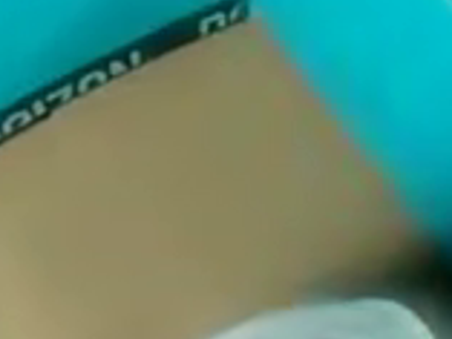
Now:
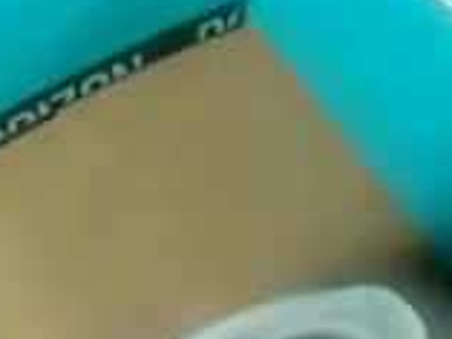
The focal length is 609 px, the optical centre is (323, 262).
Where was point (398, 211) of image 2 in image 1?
[407, 212]
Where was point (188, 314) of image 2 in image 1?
[190, 320]
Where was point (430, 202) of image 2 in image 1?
[440, 205]
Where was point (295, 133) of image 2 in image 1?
[300, 132]
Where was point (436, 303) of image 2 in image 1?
[446, 314]
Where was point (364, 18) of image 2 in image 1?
[372, 13]
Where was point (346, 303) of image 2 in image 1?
[353, 315]
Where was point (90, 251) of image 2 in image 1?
[89, 254]
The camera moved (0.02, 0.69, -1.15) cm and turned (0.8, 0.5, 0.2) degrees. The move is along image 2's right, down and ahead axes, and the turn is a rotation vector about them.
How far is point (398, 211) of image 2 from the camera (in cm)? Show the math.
In image 1: (407, 212)
Lens distortion: small
With the camera's turn undone = (407, 212) rotated by (-0.8, -0.5, -0.2) degrees = (401, 220)
Parallax in y = 220 - 211 = 9 px, too small to triangulate
Depth by eye ≈ 35.4 cm
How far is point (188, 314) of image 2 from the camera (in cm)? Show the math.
In image 1: (190, 320)
Lens distortion: small
With the camera's turn undone = (190, 320) rotated by (-0.8, -0.5, -0.2) degrees = (184, 329)
Parallax in y = 329 - 314 = 15 px
Pixels from centre = 329 - 262 = 67 px
Depth = (focal length × move down - pixels from centre × move ahead) / parallax = (609 × 0.69 - 67 × (-1.15)) / 15 = (420.21 - (-77.05)) / 15 = 497.26 / 15 = 33.2 cm
